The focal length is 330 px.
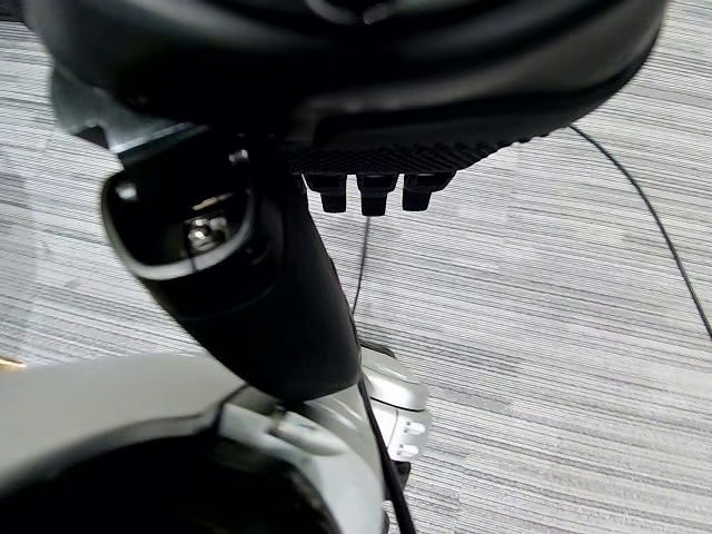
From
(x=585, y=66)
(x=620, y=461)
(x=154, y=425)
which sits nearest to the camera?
(x=585, y=66)

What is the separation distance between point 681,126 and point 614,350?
0.46 m

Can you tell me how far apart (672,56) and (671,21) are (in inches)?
3.37

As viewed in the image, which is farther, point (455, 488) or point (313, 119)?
point (455, 488)

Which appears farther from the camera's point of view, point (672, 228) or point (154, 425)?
point (672, 228)

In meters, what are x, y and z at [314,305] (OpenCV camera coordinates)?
(-0.009, 0.007, 0.078)

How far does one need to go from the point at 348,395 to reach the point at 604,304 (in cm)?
65.5

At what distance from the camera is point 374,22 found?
44 mm

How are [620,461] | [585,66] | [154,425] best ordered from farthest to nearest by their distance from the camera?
[620,461], [154,425], [585,66]

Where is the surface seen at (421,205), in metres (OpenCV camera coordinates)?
(0.031, -0.033, 0.153)

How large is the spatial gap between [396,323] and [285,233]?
1.943 feet

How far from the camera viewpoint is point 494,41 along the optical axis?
46 millimetres

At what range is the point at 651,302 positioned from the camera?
1.947ft

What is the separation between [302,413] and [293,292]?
5.9 centimetres

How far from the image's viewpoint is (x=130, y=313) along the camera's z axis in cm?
71.5

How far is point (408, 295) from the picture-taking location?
646 millimetres

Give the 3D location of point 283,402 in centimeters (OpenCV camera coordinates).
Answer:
(-2.2, 3.9, 10.4)

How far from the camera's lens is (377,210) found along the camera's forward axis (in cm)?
16.4

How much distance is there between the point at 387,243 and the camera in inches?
26.30

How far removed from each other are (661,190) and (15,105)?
1516 mm

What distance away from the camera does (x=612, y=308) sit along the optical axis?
60.0 centimetres

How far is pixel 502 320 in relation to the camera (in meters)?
0.62

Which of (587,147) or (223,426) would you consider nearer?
(223,426)
